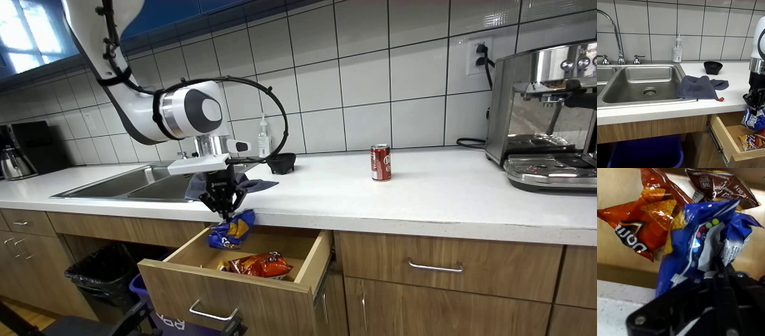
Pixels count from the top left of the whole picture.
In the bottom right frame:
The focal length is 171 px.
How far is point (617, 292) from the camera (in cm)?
17.0
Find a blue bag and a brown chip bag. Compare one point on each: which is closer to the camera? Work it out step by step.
Blue bag: at (679, 251), depth ≈ 15.3 cm
Brown chip bag: at (721, 188), depth ≈ 23.9 cm
Depths: 15.3 < 23.9
Closer: blue bag
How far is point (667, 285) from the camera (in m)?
0.159
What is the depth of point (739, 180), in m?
0.236
